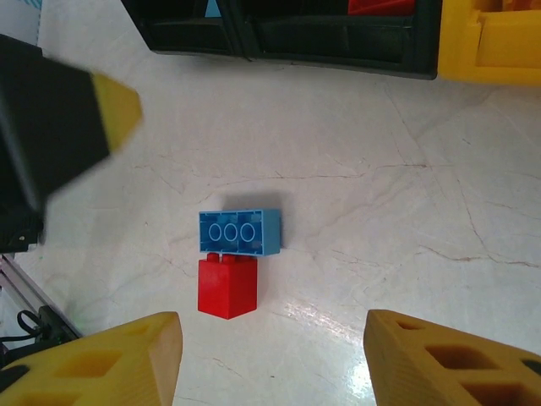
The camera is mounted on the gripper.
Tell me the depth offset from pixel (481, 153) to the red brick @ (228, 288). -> ~62 mm
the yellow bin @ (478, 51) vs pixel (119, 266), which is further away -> Pixel (119, 266)
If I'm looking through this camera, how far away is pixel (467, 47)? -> ~136 mm
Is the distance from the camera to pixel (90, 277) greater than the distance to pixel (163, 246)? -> Yes
